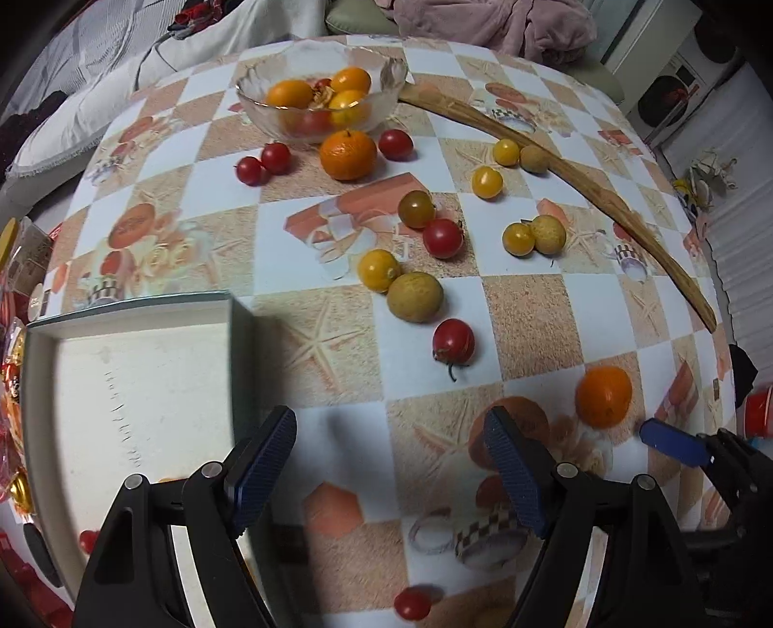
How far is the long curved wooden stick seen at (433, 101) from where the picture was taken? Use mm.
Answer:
It's 206 millimetres away.
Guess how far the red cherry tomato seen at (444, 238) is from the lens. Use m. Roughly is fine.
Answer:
That's 0.15 metres.
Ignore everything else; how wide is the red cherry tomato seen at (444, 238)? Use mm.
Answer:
My estimate is 23 millimetres.
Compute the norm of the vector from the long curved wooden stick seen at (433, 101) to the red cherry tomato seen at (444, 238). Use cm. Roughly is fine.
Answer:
They're about 16 centimetres apart.
